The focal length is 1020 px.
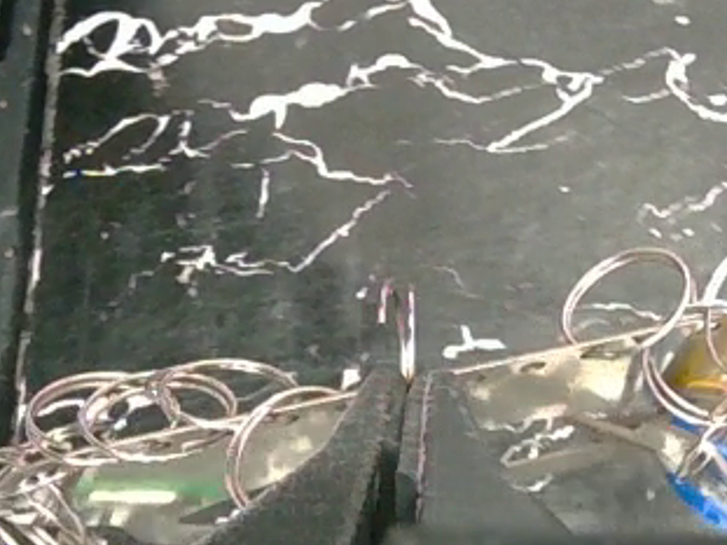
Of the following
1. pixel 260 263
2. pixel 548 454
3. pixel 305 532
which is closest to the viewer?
pixel 305 532

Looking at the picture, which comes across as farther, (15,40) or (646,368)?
(15,40)

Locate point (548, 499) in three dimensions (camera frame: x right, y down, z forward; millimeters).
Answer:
(47, 58, 254)

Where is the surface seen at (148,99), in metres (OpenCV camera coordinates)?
(-0.070, -0.057, 0.342)

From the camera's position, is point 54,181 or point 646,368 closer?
point 646,368

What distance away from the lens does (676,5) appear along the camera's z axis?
312 millimetres

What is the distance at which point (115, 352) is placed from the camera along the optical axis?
30.2 centimetres

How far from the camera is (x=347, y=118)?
0.320m

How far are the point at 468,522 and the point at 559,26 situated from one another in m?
0.257

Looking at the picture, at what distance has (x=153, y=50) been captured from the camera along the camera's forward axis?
0.351 m

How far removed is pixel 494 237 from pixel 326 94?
7.7 centimetres

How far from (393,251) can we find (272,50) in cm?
8.9

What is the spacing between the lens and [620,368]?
0.264 metres

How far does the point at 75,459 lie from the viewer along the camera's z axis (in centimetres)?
28.8

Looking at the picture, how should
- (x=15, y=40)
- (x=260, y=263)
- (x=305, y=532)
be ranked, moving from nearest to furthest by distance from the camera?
1. (x=305, y=532)
2. (x=260, y=263)
3. (x=15, y=40)

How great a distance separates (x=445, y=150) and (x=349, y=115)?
3.4 centimetres

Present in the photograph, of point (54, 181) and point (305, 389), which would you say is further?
point (54, 181)

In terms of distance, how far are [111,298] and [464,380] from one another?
0.362ft

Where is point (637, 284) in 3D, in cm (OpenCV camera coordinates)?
(7.6, 0.3, 27.4)

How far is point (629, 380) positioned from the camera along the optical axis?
0.261m

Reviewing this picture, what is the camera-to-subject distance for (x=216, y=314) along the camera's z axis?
11.82 inches

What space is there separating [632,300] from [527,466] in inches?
2.15

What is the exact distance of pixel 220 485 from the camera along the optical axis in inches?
10.79
